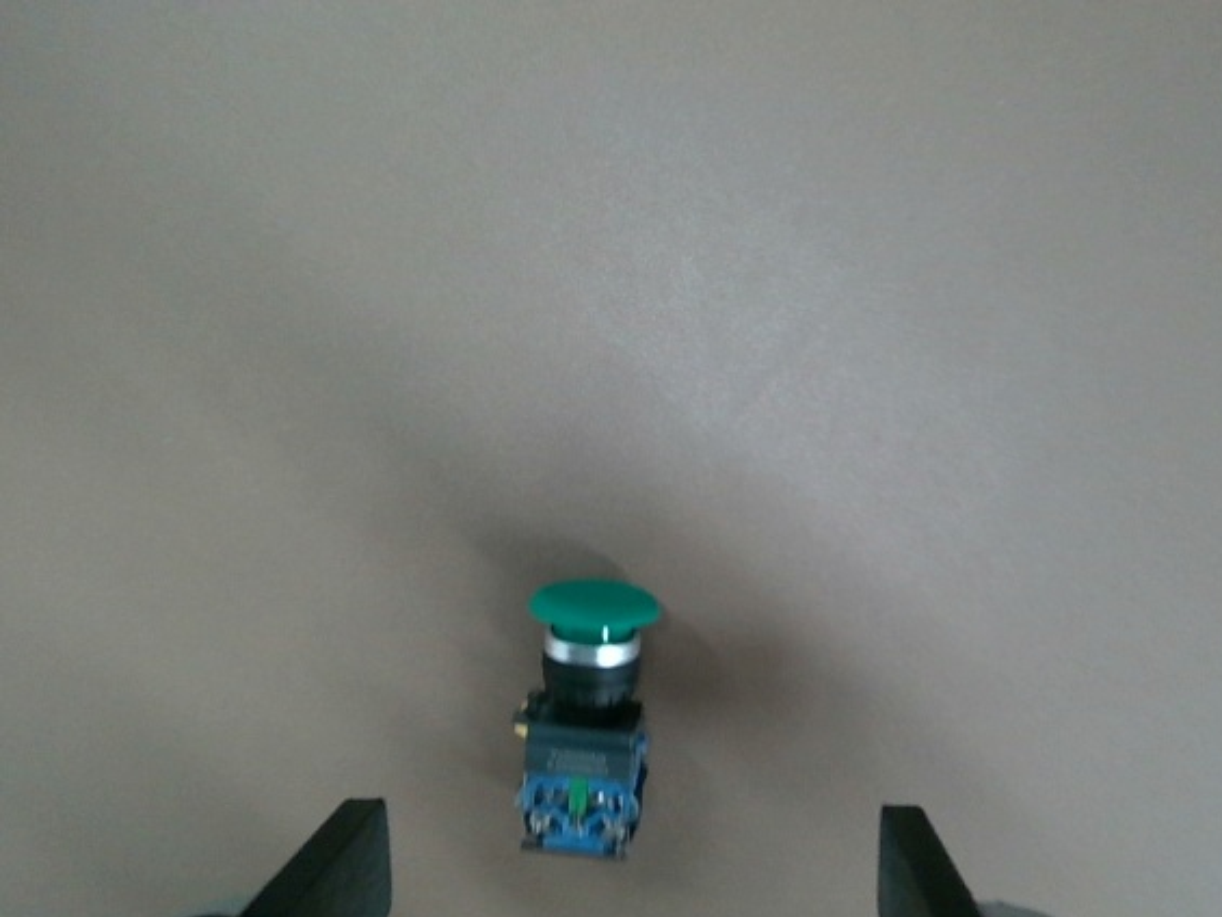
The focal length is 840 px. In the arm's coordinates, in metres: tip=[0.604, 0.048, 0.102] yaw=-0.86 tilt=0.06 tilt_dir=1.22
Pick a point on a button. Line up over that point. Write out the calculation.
Button: at (589, 714)
Spot straight below the gripper: (670, 686)
Gap right in the image ≈ -0.023 m
Gap up in the image ≈ -0.002 m
Image right, in the arm's axes = (cos(yaw), sin(yaw)) = (cos(-0.86), sin(-0.86)) = (0.652, -0.758)
Image up, in the arm's axes = (-sin(yaw), cos(yaw)) = (0.758, 0.652)
Move = gap right * image right + gap up * image up = -0.023 * (0.652, -0.758) + (-0.002) * (0.758, 0.652) = (-0.017, 0.016) m
Goal = tip + move = (0.604, 0.048) + (-0.017, 0.016) = (0.587, 0.064) m
Length of the move = sqrt((-0.017)^2 + 0.016^2) = 0.023 m
Lined up before moving (within 0.02 m)? 0.023 >= 0.02, so no
